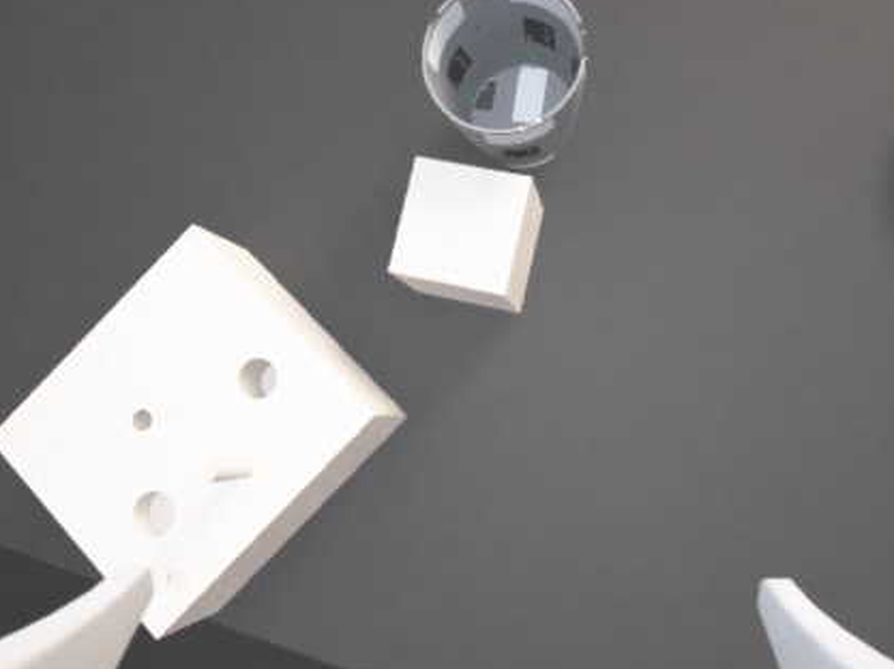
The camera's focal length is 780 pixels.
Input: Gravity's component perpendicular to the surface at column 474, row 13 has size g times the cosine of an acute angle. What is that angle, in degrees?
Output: 84
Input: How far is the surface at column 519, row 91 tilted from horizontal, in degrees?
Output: 0
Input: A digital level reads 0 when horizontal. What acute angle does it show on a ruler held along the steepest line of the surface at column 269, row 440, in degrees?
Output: 0
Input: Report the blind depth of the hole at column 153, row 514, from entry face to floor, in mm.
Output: 14
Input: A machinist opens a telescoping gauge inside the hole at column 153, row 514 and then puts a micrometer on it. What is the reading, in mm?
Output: 22
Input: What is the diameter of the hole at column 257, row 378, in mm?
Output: 20
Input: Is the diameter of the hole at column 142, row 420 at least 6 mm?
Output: Yep
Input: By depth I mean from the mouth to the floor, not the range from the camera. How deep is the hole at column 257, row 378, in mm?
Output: 24
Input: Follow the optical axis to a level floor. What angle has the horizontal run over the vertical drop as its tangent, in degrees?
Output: 14
